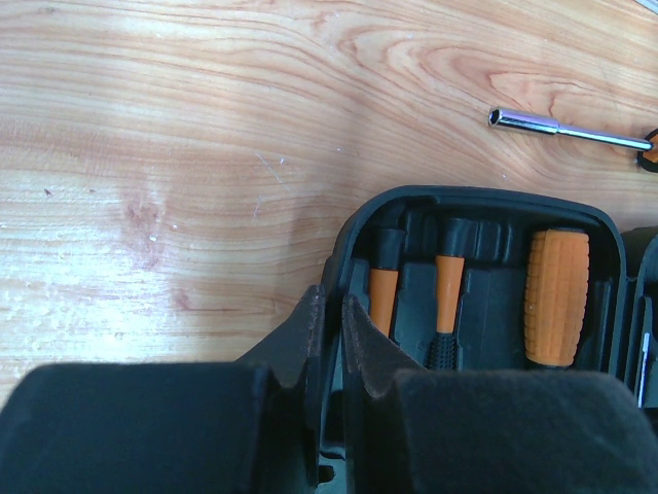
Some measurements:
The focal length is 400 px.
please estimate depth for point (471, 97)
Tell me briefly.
Somewhere near 0.192 m.
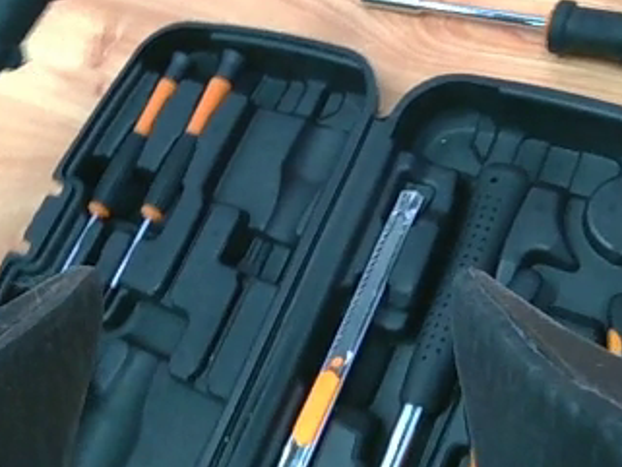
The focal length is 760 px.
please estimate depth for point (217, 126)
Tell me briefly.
Somewhere near 0.366 m.
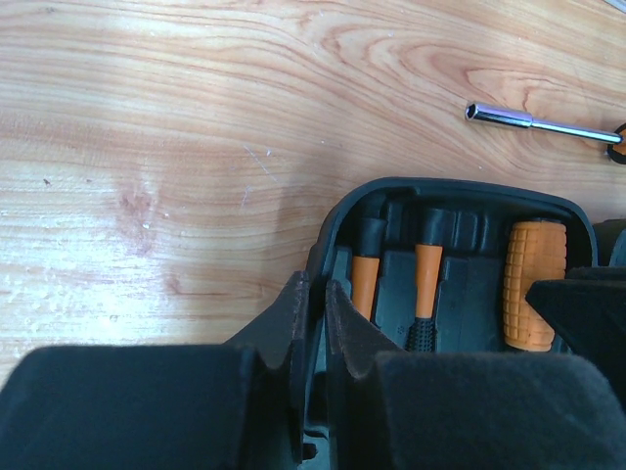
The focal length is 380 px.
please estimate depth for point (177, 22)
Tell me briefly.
Somewhere near 0.152 m.
